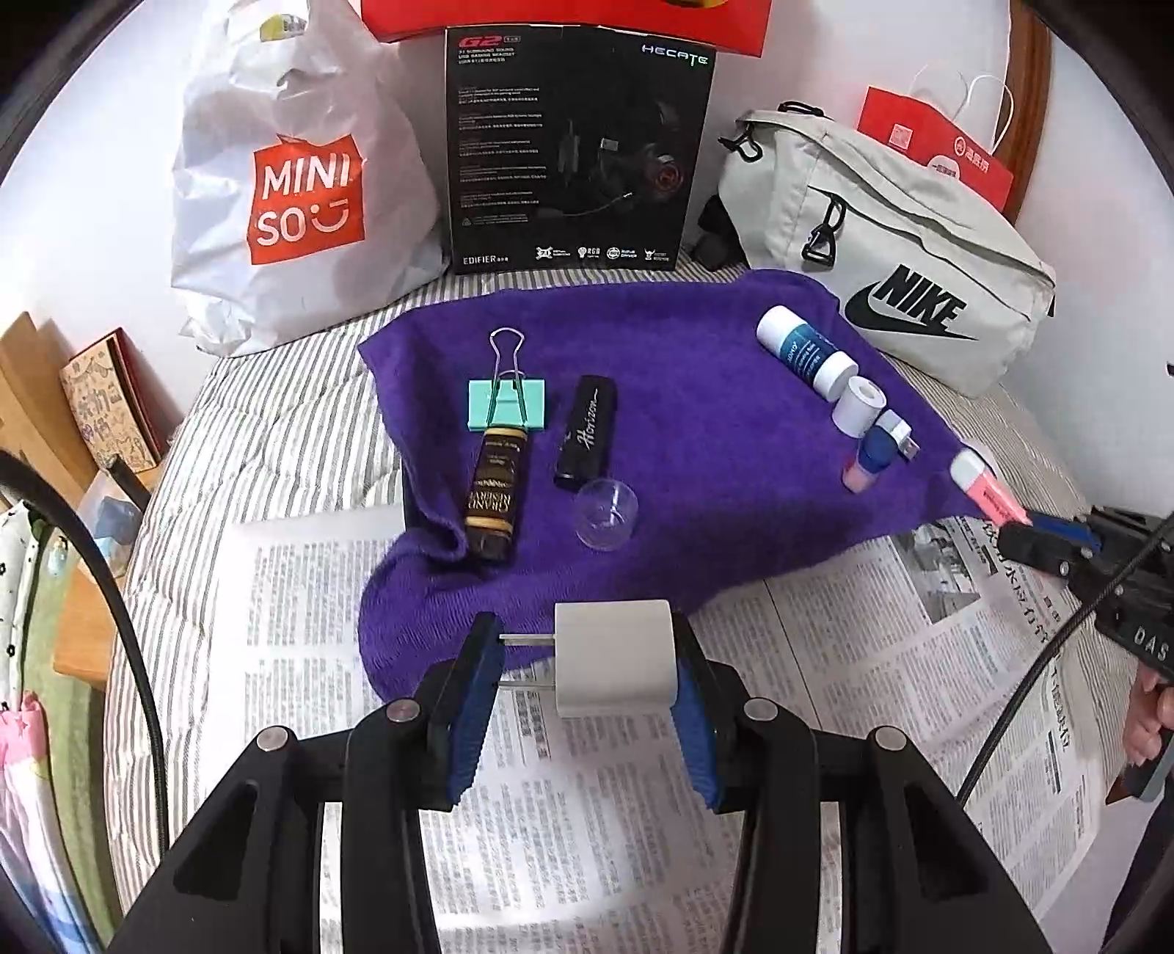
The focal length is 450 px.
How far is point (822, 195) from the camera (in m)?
0.267
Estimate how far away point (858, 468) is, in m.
0.216
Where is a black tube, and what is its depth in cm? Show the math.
Position in the image: (587, 434)
Endpoints: (566, 429), (612, 439)
Size in the image = √((612 - 566)² + (439 - 429)²) = 47 px
Actual size ≈ 2.4 cm
Depth = focal length × actual size / size in the image = 450 × 2.4 / 47 = 23.0 cm
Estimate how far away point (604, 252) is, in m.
0.363
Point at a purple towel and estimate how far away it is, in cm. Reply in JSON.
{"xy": [682, 439], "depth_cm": 24.4}
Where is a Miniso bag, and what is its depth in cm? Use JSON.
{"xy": [293, 183], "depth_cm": 18.7}
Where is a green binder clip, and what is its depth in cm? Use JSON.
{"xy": [507, 400], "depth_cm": 23.5}
